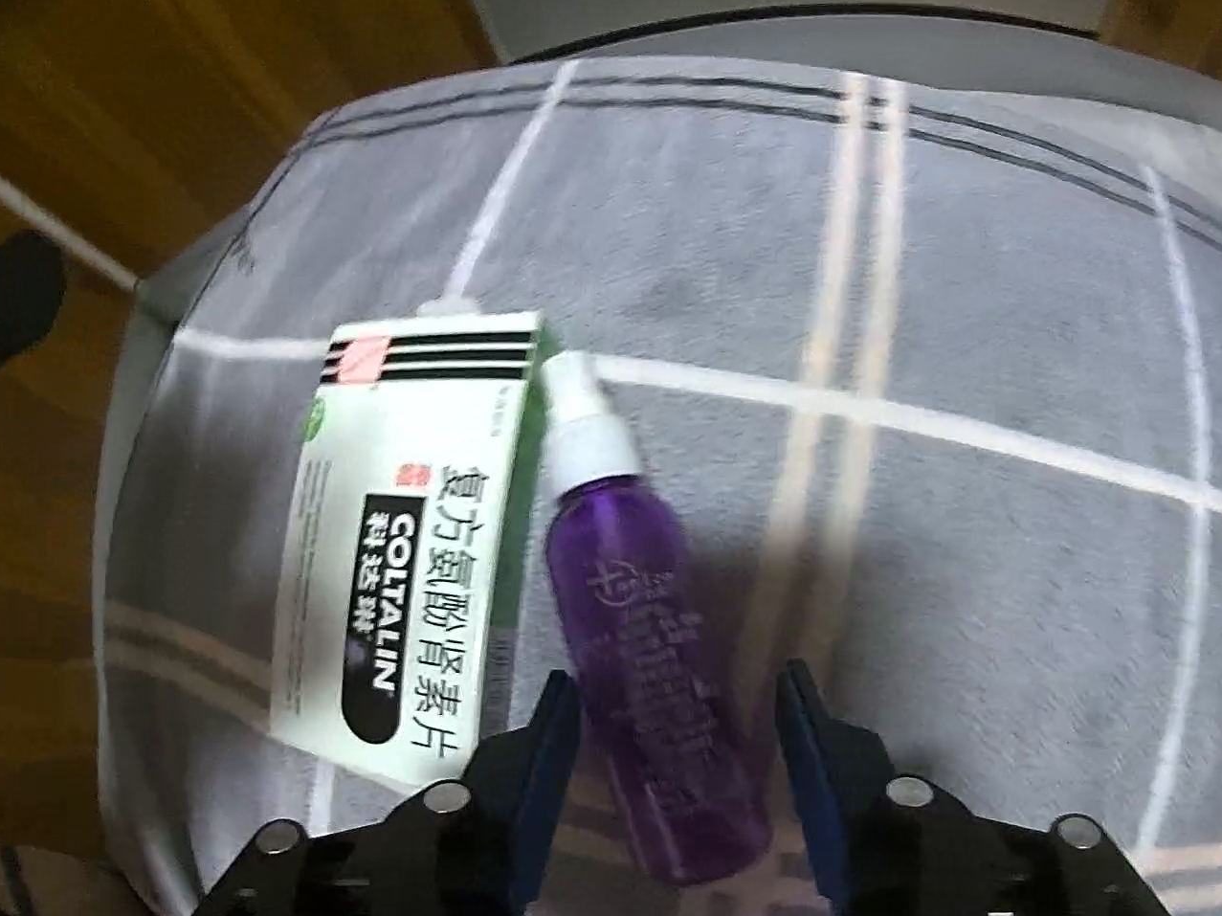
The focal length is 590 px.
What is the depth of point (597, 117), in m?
0.177
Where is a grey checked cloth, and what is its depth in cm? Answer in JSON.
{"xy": [985, 417], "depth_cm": 14.4}
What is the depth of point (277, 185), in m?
0.192
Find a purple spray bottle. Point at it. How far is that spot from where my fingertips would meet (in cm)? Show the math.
Where the fingertips would meet: pixel (685, 701), depth: about 12.9 cm
Purple spray bottle: pixel (687, 790), depth: about 10.8 cm
Forward = object depth - fingertip depth = 10.8 - 12.9 = -2.1 cm
Right of the fingertips: about 0.0 cm
Down from the fingertips: about 1.2 cm
Total distance = sqrt(forward^2 + right^2 + down^2) = sqrt((-2.1)^2 + 0.0^2 + 1.2^2) = 2.4 cm
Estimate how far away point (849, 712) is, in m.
0.136
